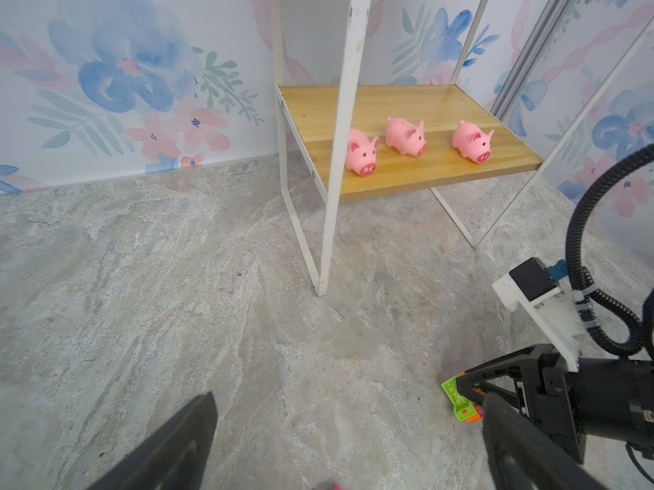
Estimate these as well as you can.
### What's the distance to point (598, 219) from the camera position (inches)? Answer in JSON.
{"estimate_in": 23.0}

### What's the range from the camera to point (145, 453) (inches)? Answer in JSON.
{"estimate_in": 2.7}

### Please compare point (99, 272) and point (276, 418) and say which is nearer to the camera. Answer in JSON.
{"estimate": "point (276, 418)"}

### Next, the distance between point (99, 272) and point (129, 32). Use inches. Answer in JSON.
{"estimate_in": 11.2}

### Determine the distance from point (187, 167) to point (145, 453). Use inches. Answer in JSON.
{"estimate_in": 20.2}

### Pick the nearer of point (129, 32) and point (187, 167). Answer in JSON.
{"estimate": "point (129, 32)"}

